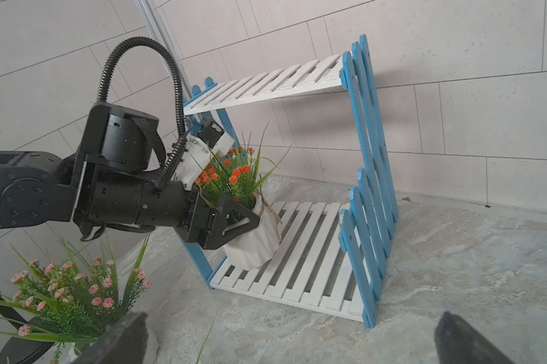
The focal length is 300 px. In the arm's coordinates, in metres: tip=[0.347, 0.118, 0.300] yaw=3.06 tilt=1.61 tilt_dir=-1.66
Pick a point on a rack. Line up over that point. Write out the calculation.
Rack: at (325, 270)
Spot straight below the gripper: below the picture
Gap right in the picture ≈ -0.034 m
Gap up in the picture ≈ 0.305 m
Picture right, in the arm's axes = (cos(yaw), sin(yaw)) = (cos(3.06), sin(3.06)) = (-0.997, 0.082)
Picture up, in the arm's axes = (-sin(yaw), cos(yaw)) = (-0.082, -0.997)
Move = gap right · picture right + gap up · picture up = -0.034 · (-0.997, 0.082) + 0.305 · (-0.082, -0.997) = (0.009, -0.307) m
New position = tip + move = (0.347, 0.118) + (0.009, -0.307) = (0.356, -0.189) m
Length of the move = √(0.009² + (-0.307)²) = 0.307 m
Lined up before the move (within 0.02 m)? 0.307 ≥ 0.02, so no
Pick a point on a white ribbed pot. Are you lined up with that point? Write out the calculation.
White ribbed pot: at (251, 248)
Spot straight below the gripper: below the picture
Gap right in the picture ≈ -0.139 m
Gap up in the picture ≈ 0.319 m
Picture right, in the arm's axes = (cos(yaw), sin(yaw)) = (cos(3.06), sin(3.06)) = (-0.997, 0.082)
Picture up, in the arm's axes = (-sin(yaw), cos(yaw)) = (-0.082, -0.997)
Move = gap right · picture right + gap up · picture up = -0.139 · (-0.997, 0.082) + 0.319 · (-0.082, -0.997) = (0.112, -0.329) m
New position = tip + move = (0.347, 0.118) + (0.112, -0.329) = (0.459, -0.211) m
Length of the move = √(0.112² + (-0.329)²) = 0.348 m
Lined up (within 0.02 m)? 0.348 ≥ 0.02, so no
